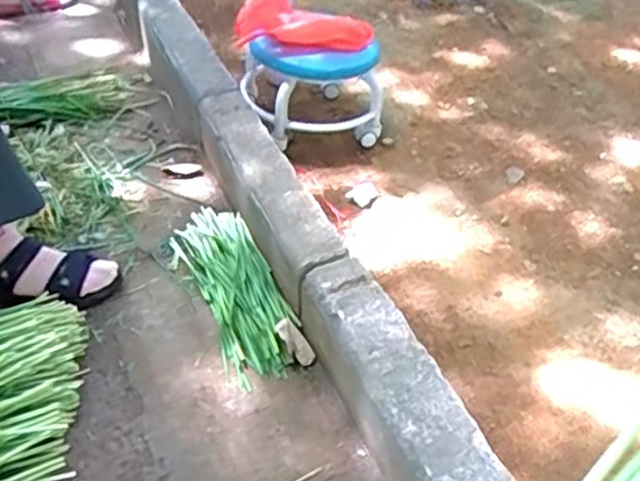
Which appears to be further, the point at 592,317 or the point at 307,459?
the point at 592,317

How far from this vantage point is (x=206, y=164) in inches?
54.52

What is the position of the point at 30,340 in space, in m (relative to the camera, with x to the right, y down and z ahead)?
(-0.385, 0.134, 0.959)

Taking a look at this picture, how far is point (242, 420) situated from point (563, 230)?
2.200 ft

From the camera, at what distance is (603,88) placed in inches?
66.02

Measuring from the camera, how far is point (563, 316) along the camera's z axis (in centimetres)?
110.0

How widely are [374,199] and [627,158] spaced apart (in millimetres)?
562

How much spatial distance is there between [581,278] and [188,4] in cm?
127.9

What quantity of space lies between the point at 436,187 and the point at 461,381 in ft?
1.498

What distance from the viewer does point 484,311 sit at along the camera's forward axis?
110.6cm

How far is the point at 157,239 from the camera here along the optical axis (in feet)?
4.070

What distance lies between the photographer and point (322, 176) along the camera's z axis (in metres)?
1.352

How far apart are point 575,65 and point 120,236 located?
3.859 ft

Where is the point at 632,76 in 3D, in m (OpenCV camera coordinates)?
(0.762, -0.400, 1.734)

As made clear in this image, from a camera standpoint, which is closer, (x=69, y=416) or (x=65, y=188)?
(x=69, y=416)

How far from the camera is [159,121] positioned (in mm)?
1509

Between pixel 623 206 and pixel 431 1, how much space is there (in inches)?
33.93

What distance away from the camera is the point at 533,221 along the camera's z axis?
127.9cm

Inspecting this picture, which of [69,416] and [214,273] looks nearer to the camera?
[69,416]

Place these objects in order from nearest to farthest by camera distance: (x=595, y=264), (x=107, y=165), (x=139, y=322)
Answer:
(x=139, y=322) < (x=595, y=264) < (x=107, y=165)

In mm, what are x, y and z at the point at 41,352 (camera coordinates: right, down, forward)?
(-371, 150, 960)

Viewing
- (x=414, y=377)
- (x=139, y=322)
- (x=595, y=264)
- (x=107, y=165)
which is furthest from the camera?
(x=107, y=165)

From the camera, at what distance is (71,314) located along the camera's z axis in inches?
41.12
